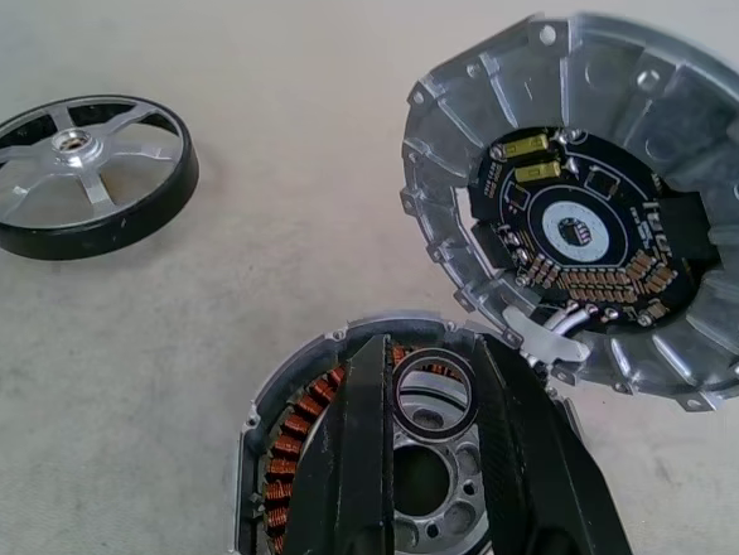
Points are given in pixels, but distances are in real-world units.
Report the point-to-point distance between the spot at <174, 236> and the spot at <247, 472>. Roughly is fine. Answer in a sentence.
The Euclidean distance from the spot at <174, 236> to the spot at <247, 472> measures 12 centimeters.

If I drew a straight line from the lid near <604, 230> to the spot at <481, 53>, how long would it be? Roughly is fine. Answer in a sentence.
The straight-line distance between the lid near <604, 230> and the spot at <481, 53> is 4 centimeters.

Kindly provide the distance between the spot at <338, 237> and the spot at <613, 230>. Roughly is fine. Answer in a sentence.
The estimated distance from the spot at <613, 230> to the spot at <338, 237> is 13 centimeters.

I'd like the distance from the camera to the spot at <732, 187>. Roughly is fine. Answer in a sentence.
From where the picture was taken, the spot at <732, 187> is about 7 centimeters away.

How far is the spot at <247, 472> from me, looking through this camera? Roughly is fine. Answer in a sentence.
From where the picture was taken, the spot at <247, 472> is about 12 centimeters away.

